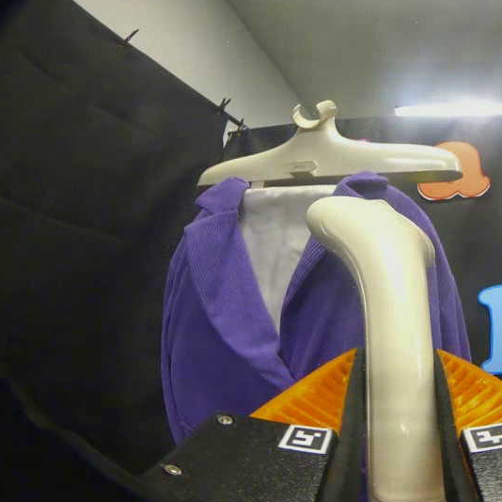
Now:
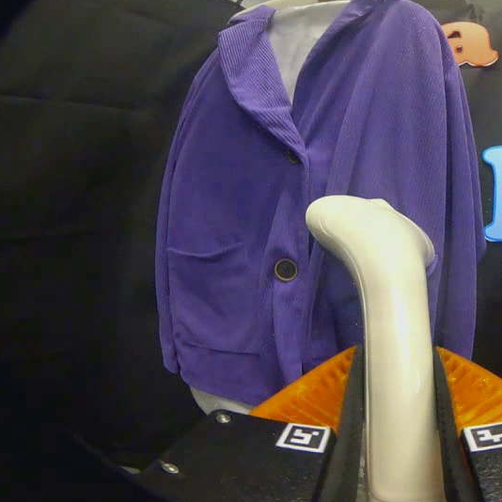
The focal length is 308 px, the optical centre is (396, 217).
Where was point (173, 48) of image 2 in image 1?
[156, 166]
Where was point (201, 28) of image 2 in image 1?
[184, 139]
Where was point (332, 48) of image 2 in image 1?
[314, 277]
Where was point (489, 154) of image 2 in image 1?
[484, 296]
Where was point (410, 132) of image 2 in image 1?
hidden
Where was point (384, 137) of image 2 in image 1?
hidden
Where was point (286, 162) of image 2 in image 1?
hidden
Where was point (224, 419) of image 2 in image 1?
on the gripper
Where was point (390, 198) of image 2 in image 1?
hidden
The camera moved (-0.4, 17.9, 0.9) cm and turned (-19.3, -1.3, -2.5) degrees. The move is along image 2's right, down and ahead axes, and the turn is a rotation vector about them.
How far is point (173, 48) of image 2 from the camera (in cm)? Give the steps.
In image 1: (156, 166)
Lens distortion: too large to triangulate
Depth: about 66.7 cm
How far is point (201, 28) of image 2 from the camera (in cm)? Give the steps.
In image 1: (184, 139)
Lens distortion: too large to triangulate
Depth: about 76.9 cm
